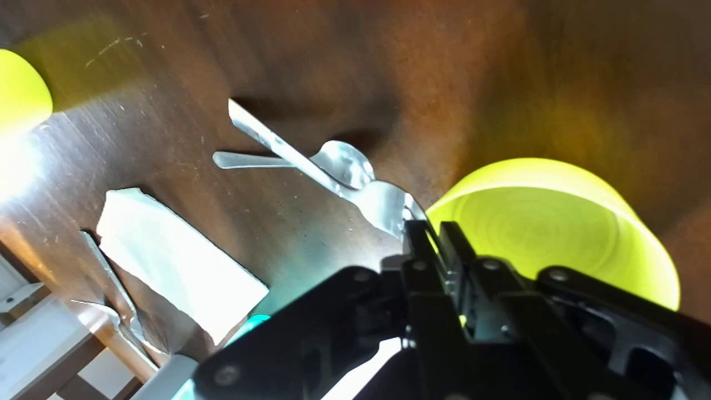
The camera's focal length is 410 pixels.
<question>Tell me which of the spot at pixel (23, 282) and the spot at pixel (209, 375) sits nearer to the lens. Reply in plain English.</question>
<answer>Of the spot at pixel (23, 282) and the spot at pixel (209, 375), the camera is closer to the spot at pixel (209, 375).</answer>
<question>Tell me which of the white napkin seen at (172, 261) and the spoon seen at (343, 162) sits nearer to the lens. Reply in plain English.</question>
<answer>Of the white napkin seen at (172, 261) and the spoon seen at (343, 162), the camera is closer to the spoon.</answer>
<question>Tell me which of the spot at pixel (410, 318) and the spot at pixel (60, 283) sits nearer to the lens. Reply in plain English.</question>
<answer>Of the spot at pixel (410, 318) and the spot at pixel (60, 283), the camera is closer to the spot at pixel (410, 318).</answer>
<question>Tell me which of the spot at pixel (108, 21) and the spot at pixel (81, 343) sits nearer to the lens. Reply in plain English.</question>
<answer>Of the spot at pixel (108, 21) and the spot at pixel (81, 343), the camera is closer to the spot at pixel (108, 21).</answer>
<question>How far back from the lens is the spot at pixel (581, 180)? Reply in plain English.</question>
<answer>In this image, the depth of the spot at pixel (581, 180) is roughly 18 centimeters.</answer>
